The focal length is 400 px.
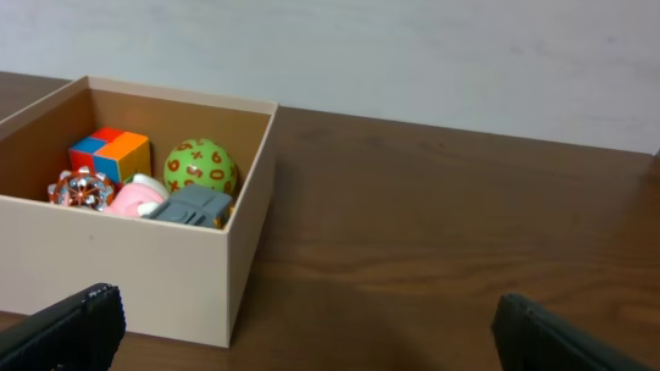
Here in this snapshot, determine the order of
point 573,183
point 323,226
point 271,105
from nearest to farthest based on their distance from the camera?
point 271,105 < point 323,226 < point 573,183

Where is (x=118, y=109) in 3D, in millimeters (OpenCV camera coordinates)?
(-198, -71, 356)

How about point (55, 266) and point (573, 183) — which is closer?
point (55, 266)

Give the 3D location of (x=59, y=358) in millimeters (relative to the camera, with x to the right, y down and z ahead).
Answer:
(-51, 32, 71)

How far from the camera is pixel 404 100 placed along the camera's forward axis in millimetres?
584

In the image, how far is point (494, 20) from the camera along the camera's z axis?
0.523 m

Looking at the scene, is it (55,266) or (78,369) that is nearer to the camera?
(78,369)

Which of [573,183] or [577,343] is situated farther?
[573,183]

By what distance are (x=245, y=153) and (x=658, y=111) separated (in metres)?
0.605

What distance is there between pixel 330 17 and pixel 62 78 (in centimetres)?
41.1

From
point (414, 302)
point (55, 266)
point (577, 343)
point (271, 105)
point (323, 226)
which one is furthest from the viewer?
point (323, 226)

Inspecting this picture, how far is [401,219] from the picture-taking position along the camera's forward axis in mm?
409

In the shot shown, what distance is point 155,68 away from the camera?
555 mm

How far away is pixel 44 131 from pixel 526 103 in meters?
0.593

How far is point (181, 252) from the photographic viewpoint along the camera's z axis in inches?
7.91

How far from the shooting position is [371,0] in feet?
1.665

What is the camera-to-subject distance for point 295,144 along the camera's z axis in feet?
1.664

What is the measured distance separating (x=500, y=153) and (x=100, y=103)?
50.5 centimetres

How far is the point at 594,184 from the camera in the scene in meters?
0.534

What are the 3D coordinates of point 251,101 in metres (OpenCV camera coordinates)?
(-0.071, -0.076, 0.354)

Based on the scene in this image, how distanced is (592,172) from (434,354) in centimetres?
42.2

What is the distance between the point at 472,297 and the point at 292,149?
26.9 cm

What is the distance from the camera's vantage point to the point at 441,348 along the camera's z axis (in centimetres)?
28.7
